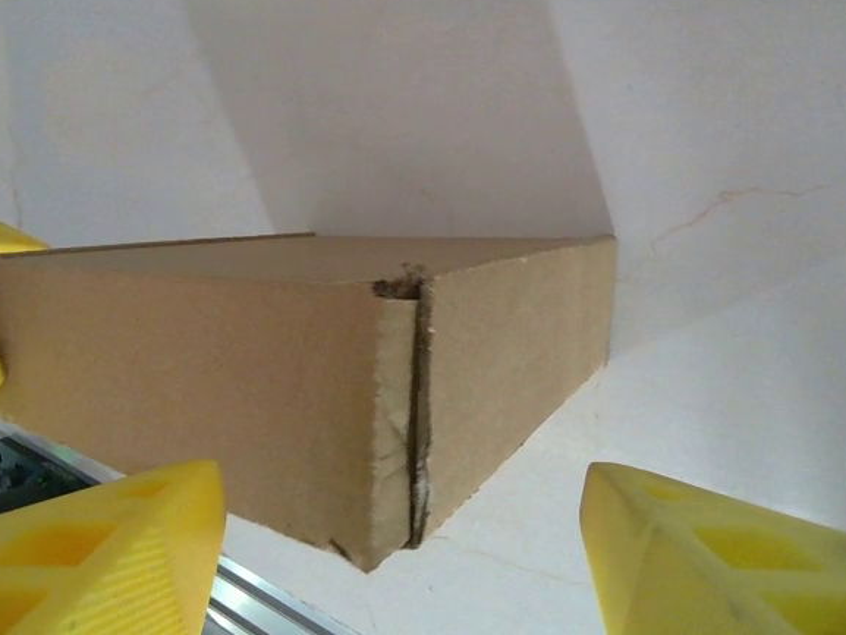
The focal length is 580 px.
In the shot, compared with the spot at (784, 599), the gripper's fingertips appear higher.
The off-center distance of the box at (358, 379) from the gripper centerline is 0.8 cm left.
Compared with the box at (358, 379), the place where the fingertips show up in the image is lower.
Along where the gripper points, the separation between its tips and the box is 0.9 cm.
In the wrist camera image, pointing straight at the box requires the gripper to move up.
